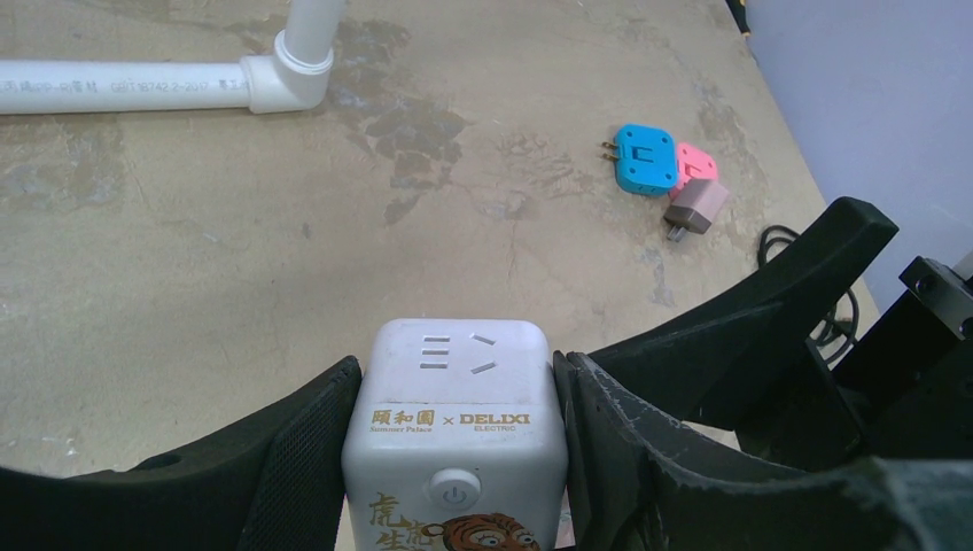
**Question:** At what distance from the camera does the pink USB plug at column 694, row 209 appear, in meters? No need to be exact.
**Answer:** Approximately 0.43 meters.

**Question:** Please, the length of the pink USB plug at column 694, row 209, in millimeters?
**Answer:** Approximately 63 millimeters.

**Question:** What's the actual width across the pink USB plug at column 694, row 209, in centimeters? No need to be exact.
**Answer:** Approximately 4 centimeters.

